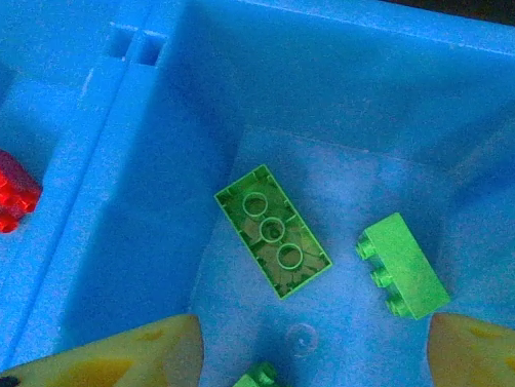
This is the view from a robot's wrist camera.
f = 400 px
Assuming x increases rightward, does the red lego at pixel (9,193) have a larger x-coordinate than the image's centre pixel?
no

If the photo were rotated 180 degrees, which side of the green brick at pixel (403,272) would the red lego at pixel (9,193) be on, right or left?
right

